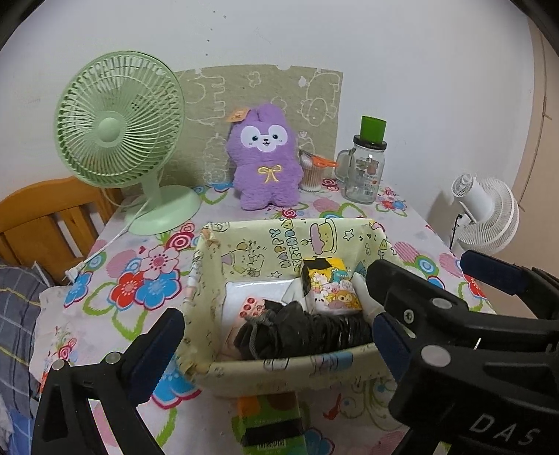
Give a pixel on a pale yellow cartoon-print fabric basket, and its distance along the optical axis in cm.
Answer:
(208, 283), 20.0 cm

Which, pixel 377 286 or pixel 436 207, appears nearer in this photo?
pixel 377 286

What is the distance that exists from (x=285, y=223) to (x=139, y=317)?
0.721 ft

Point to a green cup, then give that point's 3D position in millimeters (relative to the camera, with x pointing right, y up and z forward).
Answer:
(372, 130), at (183, 194, 392)

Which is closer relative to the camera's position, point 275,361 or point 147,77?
point 275,361

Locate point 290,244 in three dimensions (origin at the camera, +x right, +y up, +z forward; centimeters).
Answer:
(1.2, -1.9, 25.0)

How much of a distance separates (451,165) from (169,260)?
0.879 meters

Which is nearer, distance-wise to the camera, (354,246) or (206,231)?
(206,231)

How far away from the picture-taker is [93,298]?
24.5cm

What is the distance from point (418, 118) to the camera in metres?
0.508

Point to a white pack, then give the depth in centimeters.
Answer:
[252, 292], 26.6 centimeters

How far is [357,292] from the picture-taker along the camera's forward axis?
0.225 meters

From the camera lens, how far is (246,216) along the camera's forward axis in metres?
0.424

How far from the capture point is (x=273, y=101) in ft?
1.474

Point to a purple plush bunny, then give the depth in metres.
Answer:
[265, 157], 0.407 metres

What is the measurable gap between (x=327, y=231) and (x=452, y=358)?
8.45 inches

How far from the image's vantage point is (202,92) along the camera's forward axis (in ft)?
1.338

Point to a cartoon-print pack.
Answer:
[333, 290]

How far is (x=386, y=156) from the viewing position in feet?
1.875

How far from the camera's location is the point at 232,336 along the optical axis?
0.700 feet

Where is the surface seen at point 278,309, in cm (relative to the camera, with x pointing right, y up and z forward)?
(0.0, -9.1, 24.1)

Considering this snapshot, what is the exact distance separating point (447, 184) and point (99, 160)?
3.187 ft

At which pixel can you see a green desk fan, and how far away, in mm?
(120,135), 229 mm
